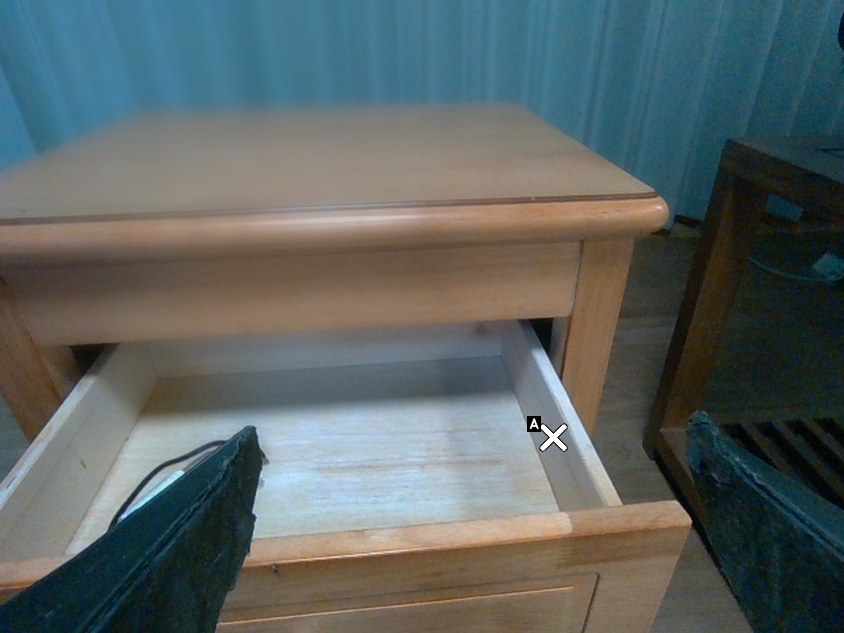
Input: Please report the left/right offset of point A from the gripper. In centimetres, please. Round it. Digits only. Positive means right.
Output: +8
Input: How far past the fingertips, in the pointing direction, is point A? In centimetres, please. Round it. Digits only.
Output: 21
